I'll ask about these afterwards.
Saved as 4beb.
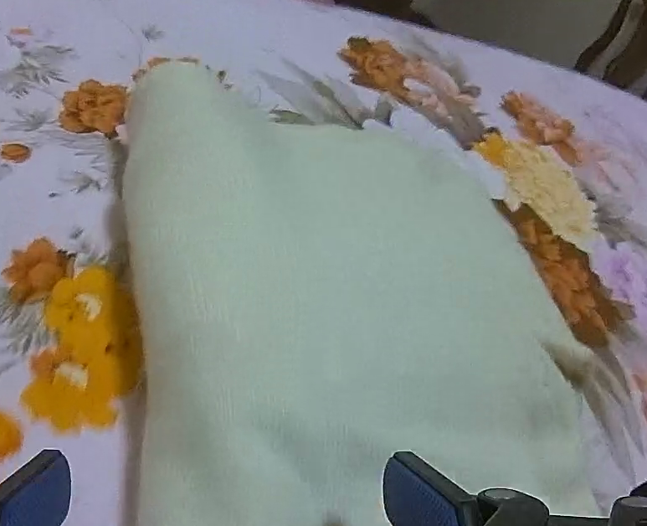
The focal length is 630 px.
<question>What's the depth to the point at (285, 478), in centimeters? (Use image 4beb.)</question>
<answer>16.9 cm</answer>
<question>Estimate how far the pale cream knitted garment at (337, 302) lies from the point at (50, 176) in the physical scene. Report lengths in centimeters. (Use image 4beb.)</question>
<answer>14.5 cm</answer>
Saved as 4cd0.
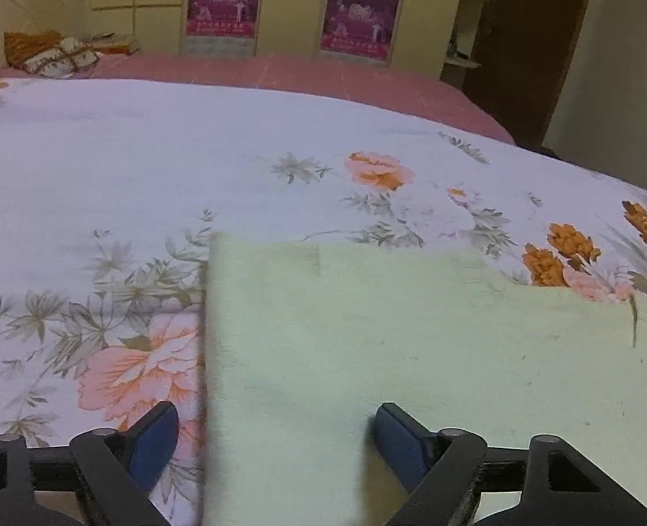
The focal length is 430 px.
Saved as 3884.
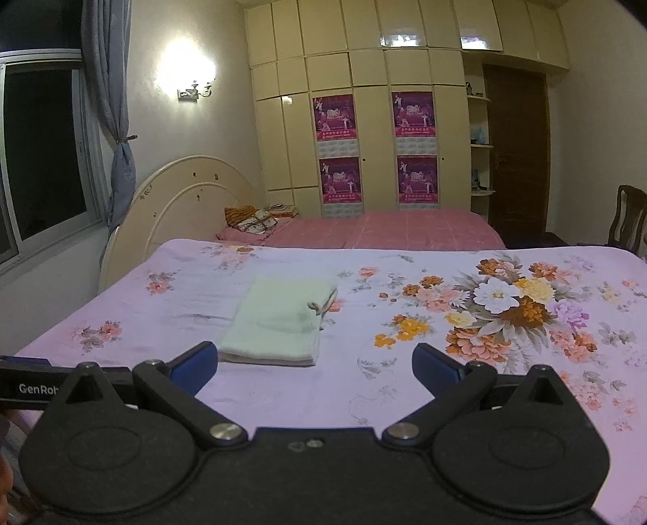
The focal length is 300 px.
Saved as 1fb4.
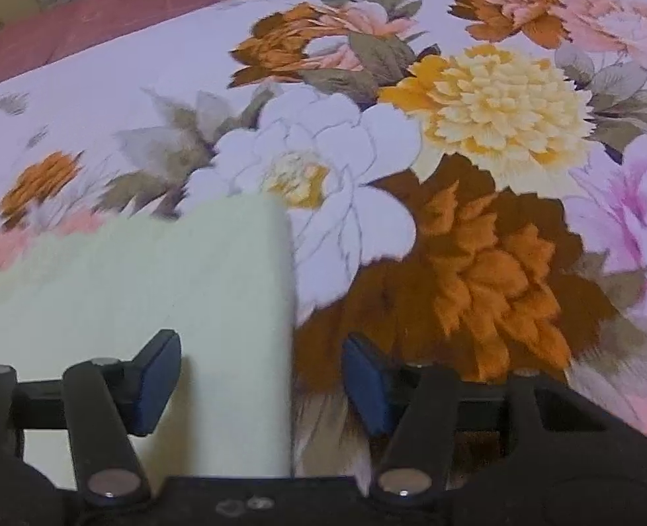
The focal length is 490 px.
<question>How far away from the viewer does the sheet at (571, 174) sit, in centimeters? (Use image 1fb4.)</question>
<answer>20.1 cm</answer>
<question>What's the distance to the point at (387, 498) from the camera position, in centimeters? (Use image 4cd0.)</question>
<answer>12.2 cm</answer>
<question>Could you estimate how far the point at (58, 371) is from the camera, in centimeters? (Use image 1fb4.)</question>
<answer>17.8 cm</answer>
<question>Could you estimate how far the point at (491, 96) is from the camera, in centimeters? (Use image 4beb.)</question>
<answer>55.2 cm</answer>
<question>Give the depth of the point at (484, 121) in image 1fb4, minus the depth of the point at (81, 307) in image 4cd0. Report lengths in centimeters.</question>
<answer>5.9 cm</answer>
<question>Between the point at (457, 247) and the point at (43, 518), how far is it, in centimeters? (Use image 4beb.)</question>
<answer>21.5 cm</answer>
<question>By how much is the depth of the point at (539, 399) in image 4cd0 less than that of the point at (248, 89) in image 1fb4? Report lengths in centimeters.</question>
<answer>11.0 cm</answer>
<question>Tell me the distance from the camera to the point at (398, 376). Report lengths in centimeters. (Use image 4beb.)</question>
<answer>21.3 cm</answer>
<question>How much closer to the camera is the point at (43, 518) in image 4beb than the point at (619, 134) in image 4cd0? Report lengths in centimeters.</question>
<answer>225.8 cm</answer>
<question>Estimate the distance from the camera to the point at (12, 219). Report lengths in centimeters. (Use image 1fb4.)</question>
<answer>25.6 cm</answer>
